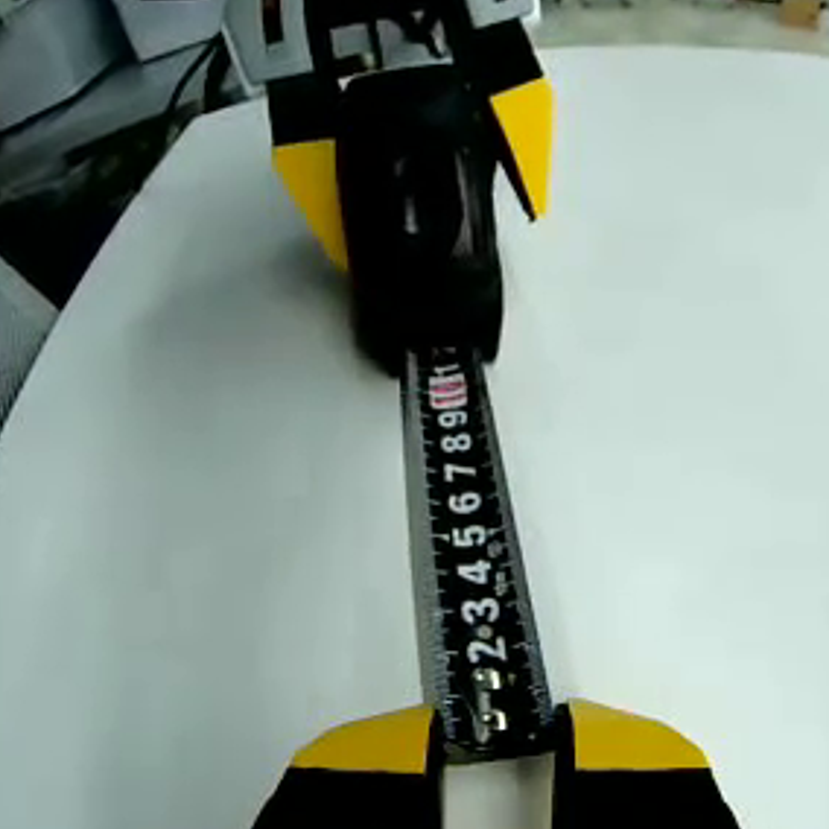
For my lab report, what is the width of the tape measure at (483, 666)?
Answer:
About 26 millimetres.
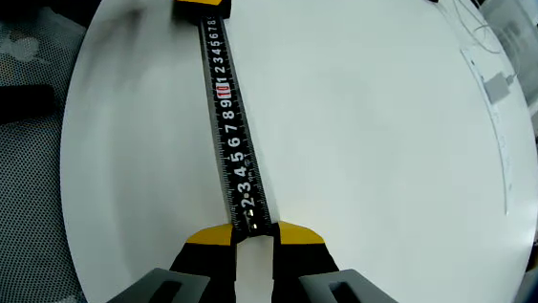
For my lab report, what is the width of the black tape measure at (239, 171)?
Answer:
About 22 millimetres.
